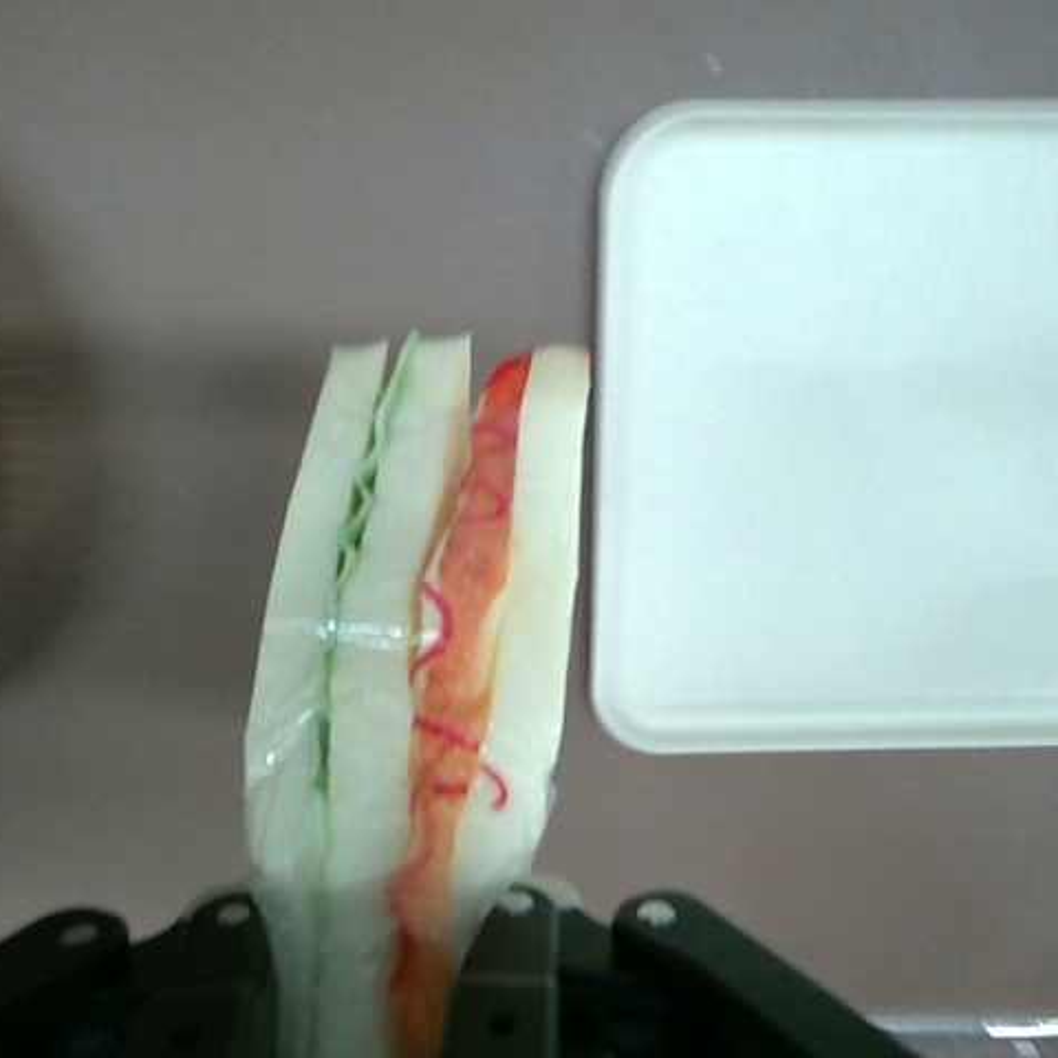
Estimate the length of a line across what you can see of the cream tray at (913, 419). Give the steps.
Actual size ≈ 28.1 cm
Edge pixels: (904, 104), (904, 748)
Size in pixels = 748 − 104 = 644 px
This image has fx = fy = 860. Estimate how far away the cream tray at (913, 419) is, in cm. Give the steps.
Distance = focal length × actual size / size in pixels = 860 × 28.1 / 644 = 37.5 cm
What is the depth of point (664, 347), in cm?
34.6
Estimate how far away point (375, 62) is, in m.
0.313
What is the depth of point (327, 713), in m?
0.121
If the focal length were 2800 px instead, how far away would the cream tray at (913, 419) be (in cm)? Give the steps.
Distance = focal length × actual size / size in pixels = 2800 × 28.1 / 644 = 122.2 cm
